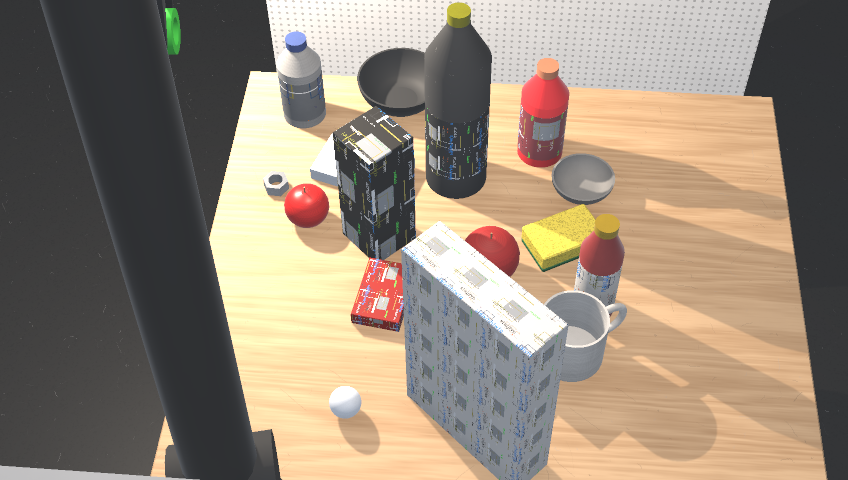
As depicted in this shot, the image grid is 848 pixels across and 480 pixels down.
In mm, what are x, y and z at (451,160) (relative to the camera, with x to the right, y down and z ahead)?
(38, -109, 1617)

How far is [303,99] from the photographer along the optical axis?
1.722 metres

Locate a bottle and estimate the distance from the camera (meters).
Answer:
[601,260], 1.444 meters

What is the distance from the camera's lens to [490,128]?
5.791ft

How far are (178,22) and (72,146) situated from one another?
1.571 meters

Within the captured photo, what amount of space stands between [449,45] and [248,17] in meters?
1.746

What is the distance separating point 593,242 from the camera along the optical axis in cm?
144.1

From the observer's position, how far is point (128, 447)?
2.329 m

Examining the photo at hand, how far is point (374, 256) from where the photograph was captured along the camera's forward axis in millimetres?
1595

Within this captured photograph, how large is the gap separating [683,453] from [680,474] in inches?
1.14

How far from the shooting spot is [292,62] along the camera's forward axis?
1.680 metres

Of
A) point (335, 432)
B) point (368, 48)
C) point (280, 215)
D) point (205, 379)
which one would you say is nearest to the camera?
point (205, 379)

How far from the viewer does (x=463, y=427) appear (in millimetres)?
1396

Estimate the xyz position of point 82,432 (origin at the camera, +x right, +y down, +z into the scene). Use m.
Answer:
(-0.683, 0.385, 2.351)

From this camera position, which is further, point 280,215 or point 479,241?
point 280,215

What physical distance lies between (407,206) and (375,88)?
30.7 cm

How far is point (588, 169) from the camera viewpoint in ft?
5.574

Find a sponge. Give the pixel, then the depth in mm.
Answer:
(558, 237), 1596 mm

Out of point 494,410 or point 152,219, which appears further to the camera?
point 494,410
